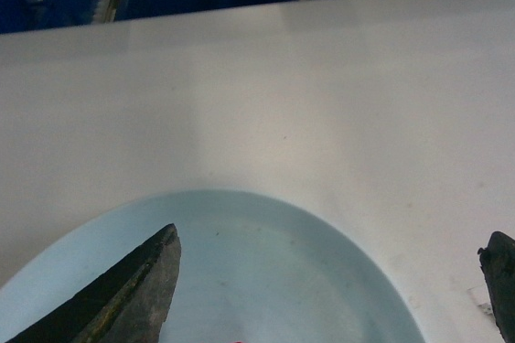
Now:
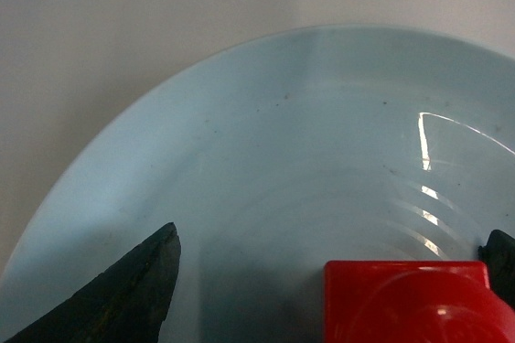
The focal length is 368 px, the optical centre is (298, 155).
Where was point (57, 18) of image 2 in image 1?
out of view
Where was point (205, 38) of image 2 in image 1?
[110, 191]
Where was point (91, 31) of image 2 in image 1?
[15, 194]
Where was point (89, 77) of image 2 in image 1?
[14, 232]
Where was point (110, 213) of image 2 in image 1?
out of view
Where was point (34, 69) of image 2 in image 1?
out of view
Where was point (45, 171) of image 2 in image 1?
out of view
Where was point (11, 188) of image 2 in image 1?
out of view
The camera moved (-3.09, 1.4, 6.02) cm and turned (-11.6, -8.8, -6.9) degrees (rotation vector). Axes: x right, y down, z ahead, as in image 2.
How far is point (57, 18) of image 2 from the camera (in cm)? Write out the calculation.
Same point in image 1: out of view, so can't triangulate
Estimated depth ≈ 15.0 cm
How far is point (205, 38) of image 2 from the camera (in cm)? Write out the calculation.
Same point in image 1: (110, 191)
Lens distortion: small
Corrected for the turn = (110, 191) rotated by (11.6, 8.8, 6.9) degrees = (177, 98)
Parallax in y = 98 − 38 = 60 px
Pixels from centre = 98 − 155 = -57 px
Depth = (focal length × move down − pixels from centre × move ahead) / parallax = (368 × 1.4 − (-57) × 6.02) / 60 = (515.2 − (-343.14)) / 60 = 858.34 / 60 = 14.3 cm
